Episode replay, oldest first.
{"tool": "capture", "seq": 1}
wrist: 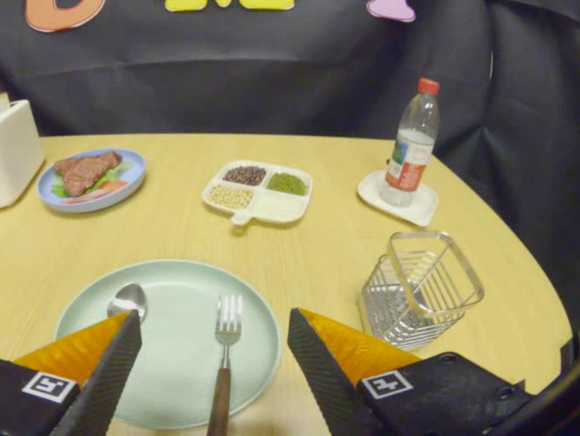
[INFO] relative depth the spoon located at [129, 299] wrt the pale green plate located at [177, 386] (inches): 2.2
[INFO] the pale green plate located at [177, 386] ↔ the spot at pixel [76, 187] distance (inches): 14.7
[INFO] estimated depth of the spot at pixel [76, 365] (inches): 2.9
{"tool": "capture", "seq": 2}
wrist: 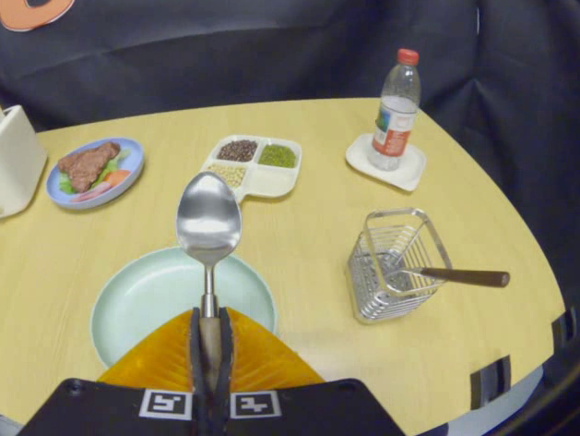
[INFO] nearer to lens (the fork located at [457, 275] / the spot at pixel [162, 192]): fork located at [457, 275]
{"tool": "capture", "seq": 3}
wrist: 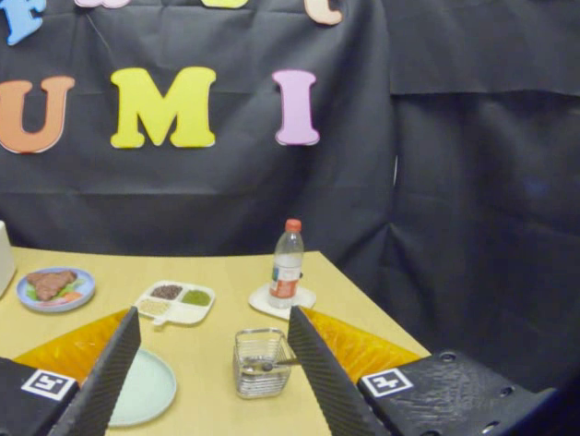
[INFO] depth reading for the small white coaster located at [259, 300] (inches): 25.6
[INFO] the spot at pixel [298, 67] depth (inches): 38.3
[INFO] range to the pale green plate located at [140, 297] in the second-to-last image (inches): 11.7
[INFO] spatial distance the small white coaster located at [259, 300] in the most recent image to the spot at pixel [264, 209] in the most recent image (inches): 19.6
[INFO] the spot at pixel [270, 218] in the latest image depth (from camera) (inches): 43.3
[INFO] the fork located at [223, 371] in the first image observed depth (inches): 8.4
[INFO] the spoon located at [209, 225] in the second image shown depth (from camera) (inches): 6.0
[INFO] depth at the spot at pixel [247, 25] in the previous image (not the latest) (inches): 24.8
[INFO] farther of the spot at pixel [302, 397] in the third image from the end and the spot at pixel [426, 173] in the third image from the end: spot at pixel [426, 173] in the third image from the end
